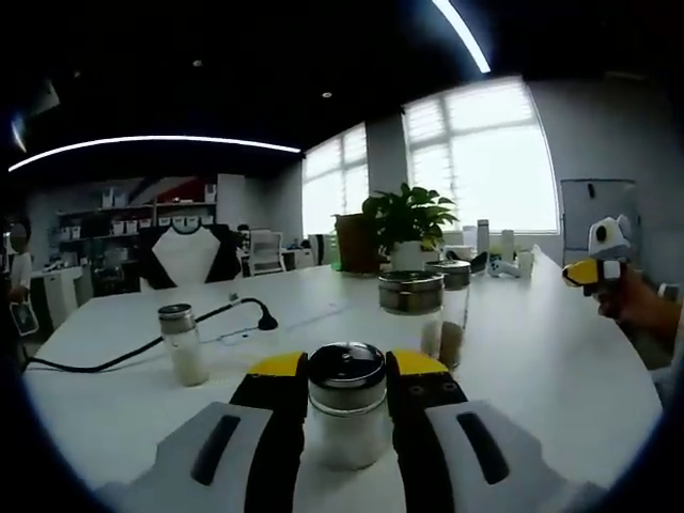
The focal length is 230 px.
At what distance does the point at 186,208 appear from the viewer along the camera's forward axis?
12.303 feet

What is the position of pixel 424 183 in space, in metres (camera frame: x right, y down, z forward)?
(0.915, -0.846, 2.523)

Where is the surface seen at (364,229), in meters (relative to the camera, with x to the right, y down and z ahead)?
(0.066, -0.101, 0.939)

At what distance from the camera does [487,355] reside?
23.1cm

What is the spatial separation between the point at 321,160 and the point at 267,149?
1467 millimetres

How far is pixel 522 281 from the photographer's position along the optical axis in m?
0.563

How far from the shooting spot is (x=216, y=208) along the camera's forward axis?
420.9 centimetres

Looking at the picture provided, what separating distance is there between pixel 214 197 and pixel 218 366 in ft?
16.445

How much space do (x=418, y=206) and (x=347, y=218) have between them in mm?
312

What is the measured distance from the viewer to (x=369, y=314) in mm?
441

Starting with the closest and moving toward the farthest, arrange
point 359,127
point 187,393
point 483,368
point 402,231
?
point 187,393
point 483,368
point 402,231
point 359,127

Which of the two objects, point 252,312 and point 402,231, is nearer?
point 252,312

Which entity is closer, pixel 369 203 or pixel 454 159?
pixel 369 203

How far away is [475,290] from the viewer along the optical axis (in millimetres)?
551

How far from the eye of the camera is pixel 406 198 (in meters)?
0.887

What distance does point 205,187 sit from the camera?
4042mm

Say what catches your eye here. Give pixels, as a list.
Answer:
- upright seasoning bottle (346, 415)
- white table (556, 374)

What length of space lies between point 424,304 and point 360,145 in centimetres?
349.3
